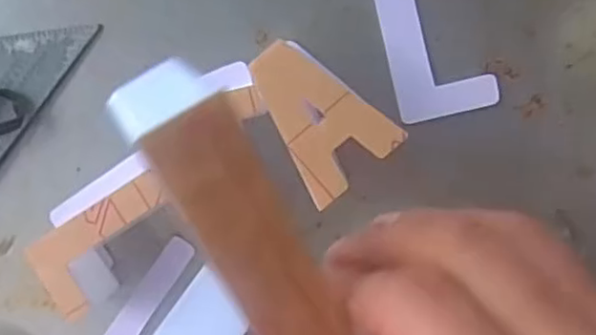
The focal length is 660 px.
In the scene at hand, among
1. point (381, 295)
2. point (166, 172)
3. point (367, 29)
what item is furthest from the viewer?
point (367, 29)

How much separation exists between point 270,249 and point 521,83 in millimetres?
269

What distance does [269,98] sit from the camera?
344 mm

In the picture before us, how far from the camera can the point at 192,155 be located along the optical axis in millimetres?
139

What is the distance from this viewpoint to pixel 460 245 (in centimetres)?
16.0

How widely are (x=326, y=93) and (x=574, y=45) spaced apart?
153 mm

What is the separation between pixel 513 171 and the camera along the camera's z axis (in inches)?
14.97

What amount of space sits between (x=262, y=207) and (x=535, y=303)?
2.60 inches

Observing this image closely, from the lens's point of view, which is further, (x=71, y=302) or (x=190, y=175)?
(x=71, y=302)

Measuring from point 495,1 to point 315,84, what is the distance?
12.2 centimetres

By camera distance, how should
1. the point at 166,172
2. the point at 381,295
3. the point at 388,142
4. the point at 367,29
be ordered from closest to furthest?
the point at 166,172 → the point at 381,295 → the point at 388,142 → the point at 367,29

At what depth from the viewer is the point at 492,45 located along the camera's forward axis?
375 mm

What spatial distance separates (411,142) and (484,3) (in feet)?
0.302

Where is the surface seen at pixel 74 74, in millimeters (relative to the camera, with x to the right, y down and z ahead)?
(-132, -55, 392)

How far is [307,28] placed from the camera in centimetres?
38.2

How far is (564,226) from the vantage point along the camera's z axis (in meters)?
0.382

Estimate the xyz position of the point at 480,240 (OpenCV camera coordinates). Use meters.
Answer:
(0.045, 0.018, 0.161)

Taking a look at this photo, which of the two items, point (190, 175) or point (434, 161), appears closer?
point (190, 175)

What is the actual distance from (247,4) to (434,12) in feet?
0.360

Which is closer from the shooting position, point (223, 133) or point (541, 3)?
point (223, 133)

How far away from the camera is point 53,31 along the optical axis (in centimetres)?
39.0

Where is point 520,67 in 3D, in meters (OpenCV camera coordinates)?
(0.130, -0.059, 0.375)

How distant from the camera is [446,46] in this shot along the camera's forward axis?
0.376 m
